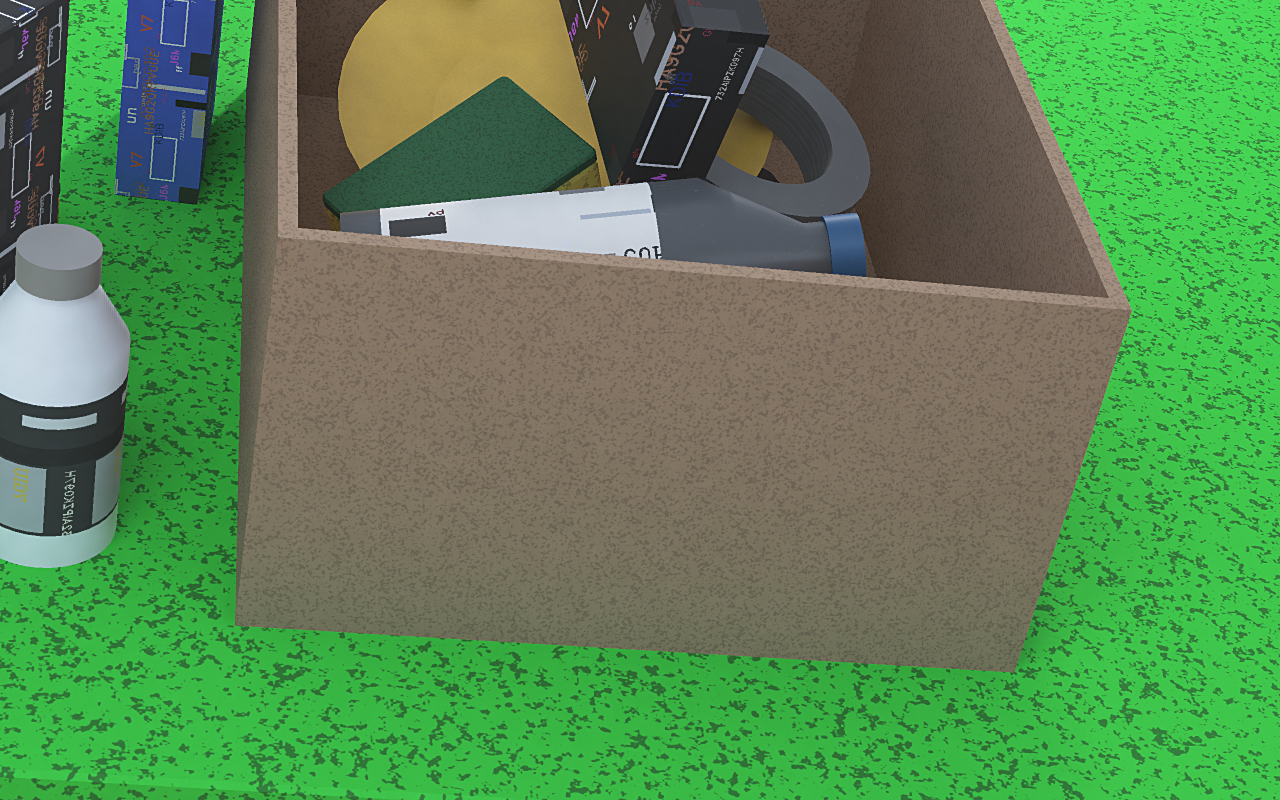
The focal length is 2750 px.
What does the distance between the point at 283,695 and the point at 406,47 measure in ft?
1.179

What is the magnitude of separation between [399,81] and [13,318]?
29.4cm

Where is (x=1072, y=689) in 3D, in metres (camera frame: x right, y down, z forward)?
(0.167, 0.112, 1.065)

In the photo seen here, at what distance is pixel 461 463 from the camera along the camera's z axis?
38.59 inches

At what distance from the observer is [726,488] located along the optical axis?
3.279ft

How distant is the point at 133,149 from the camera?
4.013ft

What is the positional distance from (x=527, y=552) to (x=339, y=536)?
0.226ft

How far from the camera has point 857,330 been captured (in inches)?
37.96

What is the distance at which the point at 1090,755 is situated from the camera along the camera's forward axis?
103.5 cm

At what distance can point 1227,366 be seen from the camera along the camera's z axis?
1.278 meters

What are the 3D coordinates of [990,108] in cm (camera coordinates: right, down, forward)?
(14.4, -12.0, 113.1)

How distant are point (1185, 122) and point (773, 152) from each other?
252 millimetres

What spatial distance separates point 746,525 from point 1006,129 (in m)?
0.212

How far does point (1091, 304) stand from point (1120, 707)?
17.9cm

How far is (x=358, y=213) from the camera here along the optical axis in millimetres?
1033

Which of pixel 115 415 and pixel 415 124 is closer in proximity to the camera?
pixel 115 415

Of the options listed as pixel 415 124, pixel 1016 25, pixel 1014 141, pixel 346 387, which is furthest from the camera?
pixel 1016 25

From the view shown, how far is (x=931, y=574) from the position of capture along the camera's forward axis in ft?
3.392

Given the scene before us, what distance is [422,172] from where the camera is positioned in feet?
3.713

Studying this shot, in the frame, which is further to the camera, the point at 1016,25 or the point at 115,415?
the point at 1016,25

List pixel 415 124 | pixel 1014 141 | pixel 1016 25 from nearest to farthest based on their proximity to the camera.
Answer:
pixel 1014 141, pixel 415 124, pixel 1016 25

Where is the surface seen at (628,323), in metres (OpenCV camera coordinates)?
(-0.004, -0.026, 0.952)
